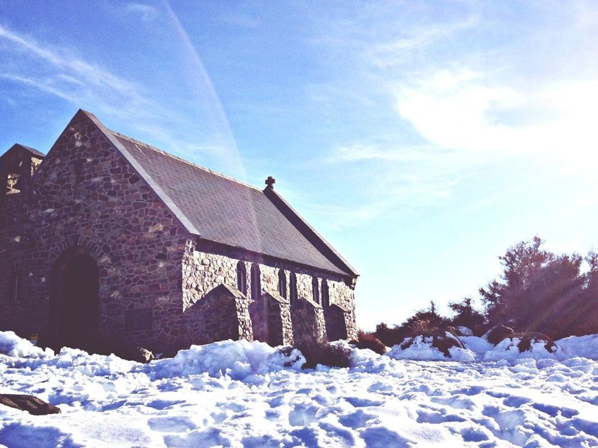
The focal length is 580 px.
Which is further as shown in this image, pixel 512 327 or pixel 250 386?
pixel 512 327

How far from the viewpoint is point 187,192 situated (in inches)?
978

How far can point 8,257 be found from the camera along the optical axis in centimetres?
2225

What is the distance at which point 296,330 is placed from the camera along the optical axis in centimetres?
2623

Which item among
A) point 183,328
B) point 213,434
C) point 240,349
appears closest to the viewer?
point 213,434

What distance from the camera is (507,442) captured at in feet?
19.4

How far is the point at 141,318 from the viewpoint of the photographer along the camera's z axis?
64.1 feet

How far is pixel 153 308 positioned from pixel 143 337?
0.95 m

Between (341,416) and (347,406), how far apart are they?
45cm

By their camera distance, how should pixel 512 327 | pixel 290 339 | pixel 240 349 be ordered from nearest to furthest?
pixel 240 349, pixel 290 339, pixel 512 327

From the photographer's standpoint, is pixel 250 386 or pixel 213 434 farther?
pixel 250 386

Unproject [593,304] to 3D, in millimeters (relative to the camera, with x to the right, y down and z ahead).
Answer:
(15709, 4320, 30351)

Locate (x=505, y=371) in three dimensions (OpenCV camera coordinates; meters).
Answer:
(4.38, 3.13, 12.25)

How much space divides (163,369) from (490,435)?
7628 mm

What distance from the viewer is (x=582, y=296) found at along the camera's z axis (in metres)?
31.1

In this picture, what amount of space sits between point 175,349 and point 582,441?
14867mm

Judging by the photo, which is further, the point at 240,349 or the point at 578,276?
the point at 578,276

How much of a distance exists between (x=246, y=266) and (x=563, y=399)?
17.1m

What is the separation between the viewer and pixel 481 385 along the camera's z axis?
28.1 feet

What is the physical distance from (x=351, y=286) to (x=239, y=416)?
28.9 m

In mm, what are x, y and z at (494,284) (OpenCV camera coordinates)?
(11890, 3687, 34855)

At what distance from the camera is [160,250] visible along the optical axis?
65.1ft

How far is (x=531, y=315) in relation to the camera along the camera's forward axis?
1264 inches
